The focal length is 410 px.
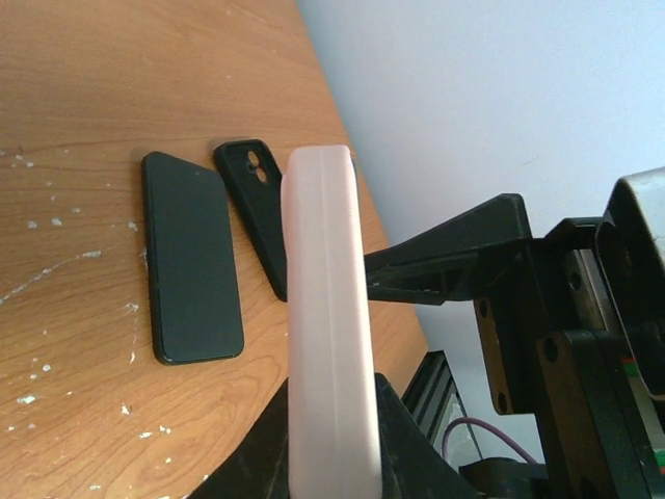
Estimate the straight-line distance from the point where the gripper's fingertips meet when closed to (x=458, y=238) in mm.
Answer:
76

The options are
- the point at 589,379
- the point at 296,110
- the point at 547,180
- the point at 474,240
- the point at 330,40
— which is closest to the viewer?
the point at 589,379

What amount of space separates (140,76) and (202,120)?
0.058 metres

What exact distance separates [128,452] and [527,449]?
2.110 feet

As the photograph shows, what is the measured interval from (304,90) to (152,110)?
0.287m

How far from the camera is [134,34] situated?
313mm

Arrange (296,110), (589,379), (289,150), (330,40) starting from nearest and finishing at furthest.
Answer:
(589,379), (289,150), (296,110), (330,40)

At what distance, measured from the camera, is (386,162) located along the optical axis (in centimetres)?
66.0

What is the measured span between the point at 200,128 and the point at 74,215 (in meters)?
0.147

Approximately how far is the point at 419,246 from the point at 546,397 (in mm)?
70

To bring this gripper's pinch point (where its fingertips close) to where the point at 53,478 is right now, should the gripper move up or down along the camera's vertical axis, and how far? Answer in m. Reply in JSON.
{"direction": "down", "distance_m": 0.069}

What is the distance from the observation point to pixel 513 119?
0.574 meters

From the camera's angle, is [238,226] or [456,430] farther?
[456,430]

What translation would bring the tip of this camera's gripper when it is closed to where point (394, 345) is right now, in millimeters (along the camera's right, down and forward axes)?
(85, 90, 442)

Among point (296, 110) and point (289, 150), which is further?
point (296, 110)

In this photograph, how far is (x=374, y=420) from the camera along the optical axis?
6.2 centimetres

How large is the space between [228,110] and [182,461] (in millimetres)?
297

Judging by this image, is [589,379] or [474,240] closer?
[589,379]

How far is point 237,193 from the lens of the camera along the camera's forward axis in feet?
1.138

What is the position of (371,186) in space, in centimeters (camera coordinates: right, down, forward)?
(7.0, -10.7, 67.7)

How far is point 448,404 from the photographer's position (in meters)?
0.618

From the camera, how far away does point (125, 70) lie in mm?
293

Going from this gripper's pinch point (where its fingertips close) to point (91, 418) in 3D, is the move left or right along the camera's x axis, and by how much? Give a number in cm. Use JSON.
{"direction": "left", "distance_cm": 12.2}

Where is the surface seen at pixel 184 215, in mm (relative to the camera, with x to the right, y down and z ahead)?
(-103, -25, 288)

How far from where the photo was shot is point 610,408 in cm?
11.1

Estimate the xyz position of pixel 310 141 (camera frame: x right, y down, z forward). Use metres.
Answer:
(-0.024, -0.138, 0.515)

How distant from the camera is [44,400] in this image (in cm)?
18.9
